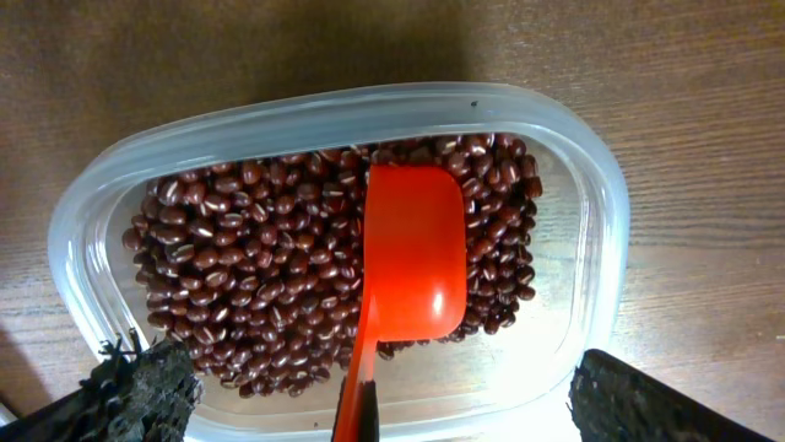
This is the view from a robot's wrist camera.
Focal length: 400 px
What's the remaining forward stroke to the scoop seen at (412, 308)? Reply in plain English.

About 1.9 centimetres.

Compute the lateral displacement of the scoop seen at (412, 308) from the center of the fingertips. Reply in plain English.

0.7 centimetres to the right or so.

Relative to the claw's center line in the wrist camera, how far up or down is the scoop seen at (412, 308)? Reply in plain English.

0.3 centimetres up in the tool frame.

